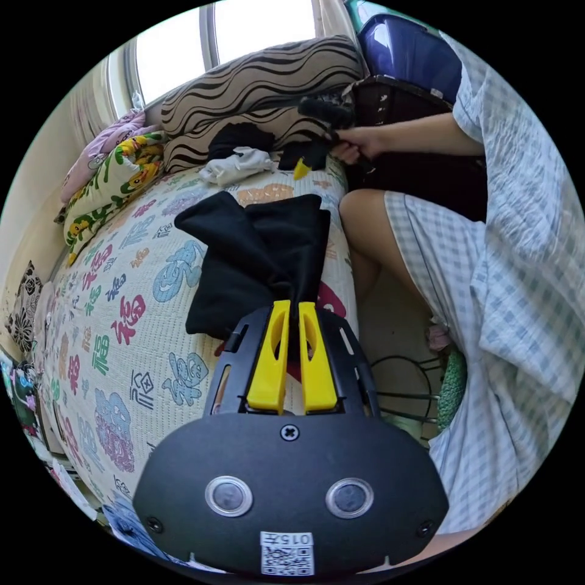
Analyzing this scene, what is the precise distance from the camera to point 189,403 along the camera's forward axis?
229 mm

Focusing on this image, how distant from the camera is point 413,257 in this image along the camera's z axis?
0.288 metres

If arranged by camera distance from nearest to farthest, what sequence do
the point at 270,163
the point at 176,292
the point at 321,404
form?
the point at 321,404, the point at 176,292, the point at 270,163

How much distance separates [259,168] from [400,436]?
29.52 inches

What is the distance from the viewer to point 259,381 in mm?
69

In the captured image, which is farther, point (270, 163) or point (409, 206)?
point (270, 163)

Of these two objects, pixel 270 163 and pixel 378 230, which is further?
pixel 270 163

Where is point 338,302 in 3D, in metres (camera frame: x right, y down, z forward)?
(0.083, 0.007, 0.316)

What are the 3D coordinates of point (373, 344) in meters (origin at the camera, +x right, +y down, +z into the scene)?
(0.415, 0.239, 0.819)

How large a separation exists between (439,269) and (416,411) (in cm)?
86.1

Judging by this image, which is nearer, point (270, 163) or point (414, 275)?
point (414, 275)

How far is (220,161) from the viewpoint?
0.503 metres

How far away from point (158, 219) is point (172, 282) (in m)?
0.374

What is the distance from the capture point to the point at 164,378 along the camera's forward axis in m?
0.246

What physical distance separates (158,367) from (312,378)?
0.344m

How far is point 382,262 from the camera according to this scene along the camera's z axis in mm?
383

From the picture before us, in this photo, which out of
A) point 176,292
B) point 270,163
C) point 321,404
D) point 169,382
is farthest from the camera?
point 270,163

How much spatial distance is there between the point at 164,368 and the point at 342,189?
0.763 metres

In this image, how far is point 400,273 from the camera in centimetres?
34.0

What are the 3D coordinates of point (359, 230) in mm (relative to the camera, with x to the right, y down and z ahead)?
(163, -170, 389)

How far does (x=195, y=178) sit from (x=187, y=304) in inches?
29.85

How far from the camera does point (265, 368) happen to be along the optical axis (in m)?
0.074

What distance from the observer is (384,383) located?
0.730 meters
